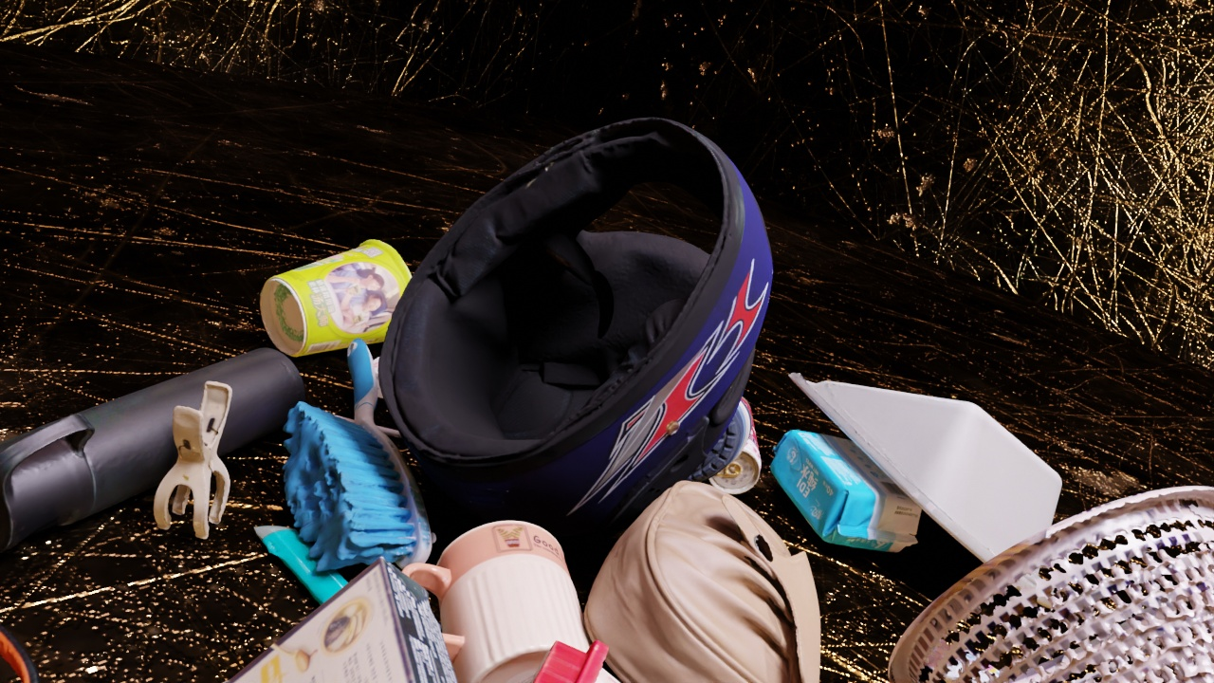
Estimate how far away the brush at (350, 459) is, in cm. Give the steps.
Edge pixels: (353, 340), (425, 561)
Physical size parallel to the image plane ≈ 18.3 cm
Size in the image = sqrt((425 - 353)^2 + (561 - 340)^2) = 232 px
Focal length ≈ 870 px
Distance = focal length * physical size / size in the image = 870 * 18.3 / 232 = 68.6 cm
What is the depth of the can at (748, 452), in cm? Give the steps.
Edge pixels: (746, 400), (712, 486)
Physical size parallel to the image plane ≈ 9.3 cm
Size in the image = sqrt((746 - 712)^2 + (486 - 400)^2) = 92 px
Distance = focal length * physical size / size in the image = 870 * 9.3 / 92 = 87.9 cm
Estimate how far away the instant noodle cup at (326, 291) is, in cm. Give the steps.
Edge pixels: (266, 330), (411, 275)
Physical size parallel to the image plane ≈ 15.7 cm
Size in the image = sqrt((411 - 266)^2 + (330 - 275)^2) = 155 px
Distance = focal length * physical size / size in the image = 870 * 15.7 / 155 = 88.1 cm
